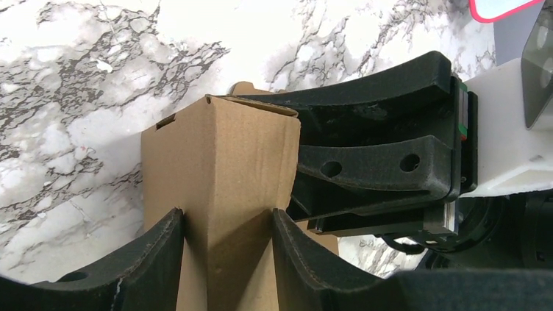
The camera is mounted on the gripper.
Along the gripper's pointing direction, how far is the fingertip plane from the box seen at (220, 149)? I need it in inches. Around 0.3 in
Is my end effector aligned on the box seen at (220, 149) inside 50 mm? Yep
